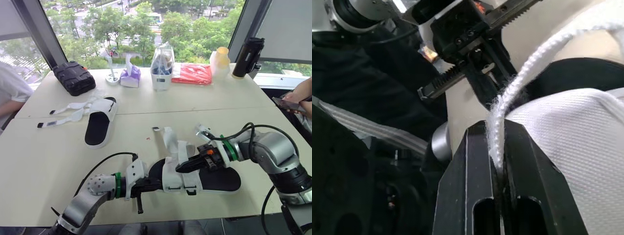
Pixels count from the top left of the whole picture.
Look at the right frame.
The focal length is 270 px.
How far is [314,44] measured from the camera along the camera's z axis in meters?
0.32

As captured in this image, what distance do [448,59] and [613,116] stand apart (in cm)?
10.9

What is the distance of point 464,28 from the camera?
0.559 ft

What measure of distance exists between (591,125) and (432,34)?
119 mm

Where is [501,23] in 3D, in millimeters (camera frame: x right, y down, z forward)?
(22, -62, 173)

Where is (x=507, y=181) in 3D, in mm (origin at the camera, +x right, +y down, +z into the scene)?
(10, 16, 68)

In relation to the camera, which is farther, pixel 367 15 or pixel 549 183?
pixel 367 15

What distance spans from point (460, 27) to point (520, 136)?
115 millimetres

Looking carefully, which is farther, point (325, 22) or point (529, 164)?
point (325, 22)

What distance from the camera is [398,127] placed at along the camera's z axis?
0.79 meters

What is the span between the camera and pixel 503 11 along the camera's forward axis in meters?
0.17

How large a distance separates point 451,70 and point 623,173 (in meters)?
0.13

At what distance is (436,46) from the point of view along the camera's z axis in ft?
0.60

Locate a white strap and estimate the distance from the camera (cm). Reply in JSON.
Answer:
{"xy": [528, 72], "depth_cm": 7.4}

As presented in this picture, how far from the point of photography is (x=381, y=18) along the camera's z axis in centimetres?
30.6

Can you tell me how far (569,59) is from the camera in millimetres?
187

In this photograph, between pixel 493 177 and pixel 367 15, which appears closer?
pixel 493 177

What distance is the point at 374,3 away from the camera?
0.907 feet
